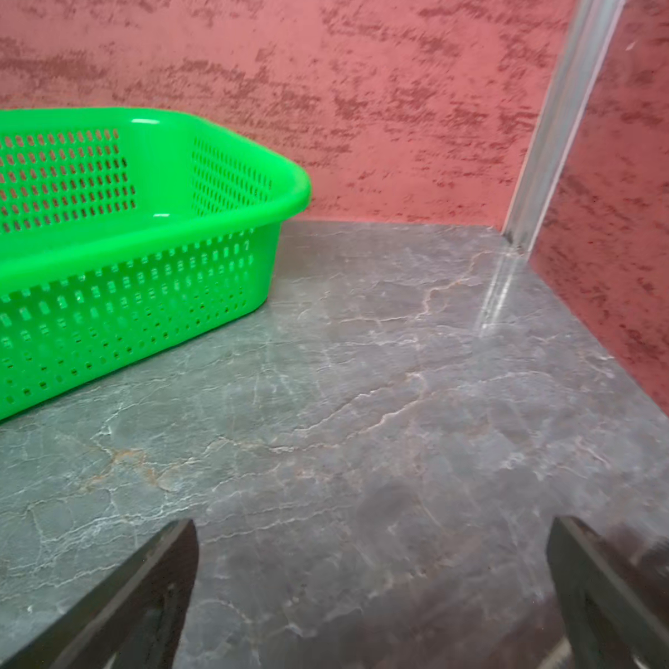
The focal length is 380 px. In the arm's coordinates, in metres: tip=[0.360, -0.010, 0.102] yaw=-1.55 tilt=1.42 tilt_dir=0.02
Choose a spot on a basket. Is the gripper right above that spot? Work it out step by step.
Basket: at (34, 263)
Spot straight below the gripper: (353, 667)
Offset right in the image ≈ -0.142 m
Offset up in the image ≈ 0.091 m
Image right, in the arm's axes = (cos(yaw), sin(yaw)) = (cos(-1.55), sin(-1.55)) = (0.021, -1.000)
Image up, in the arm's axes = (-sin(yaw), cos(yaw)) = (1.000, 0.021)
Move = offset right * image right + offset up * image up = -0.142 * (0.021, -1.000) + 0.091 * (1.000, 0.021) = (0.088, 0.144) m
Goal = tip + move = (0.360, -0.010) + (0.088, 0.144) = (0.448, 0.134) m
Length of the move = sqrt(0.088^2 + 0.144^2) = 0.169 m
Lined up (within 0.02 m)? 0.169 >= 0.02, so no
